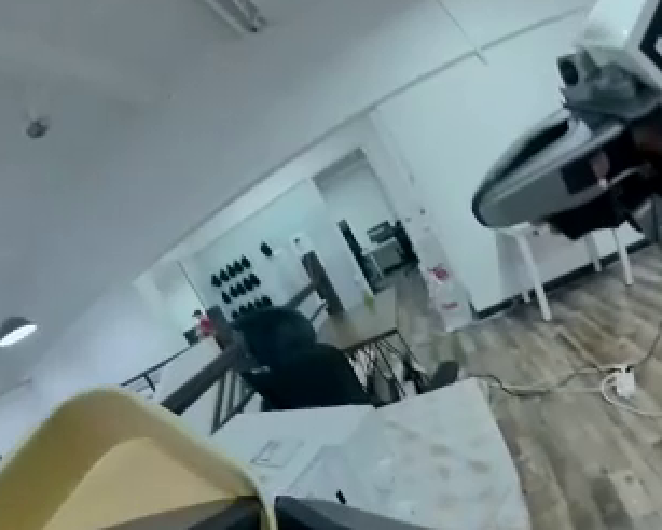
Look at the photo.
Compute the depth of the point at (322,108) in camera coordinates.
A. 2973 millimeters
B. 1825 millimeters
A.

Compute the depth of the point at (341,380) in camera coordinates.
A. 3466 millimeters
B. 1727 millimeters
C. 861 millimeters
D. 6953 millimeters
C.

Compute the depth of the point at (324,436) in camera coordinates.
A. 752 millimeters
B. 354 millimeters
B.

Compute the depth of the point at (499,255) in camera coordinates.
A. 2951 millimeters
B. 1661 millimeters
A.

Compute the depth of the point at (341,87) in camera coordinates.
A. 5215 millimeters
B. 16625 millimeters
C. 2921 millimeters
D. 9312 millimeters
C.

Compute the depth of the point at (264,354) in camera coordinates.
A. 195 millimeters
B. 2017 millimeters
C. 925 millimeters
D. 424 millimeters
C.

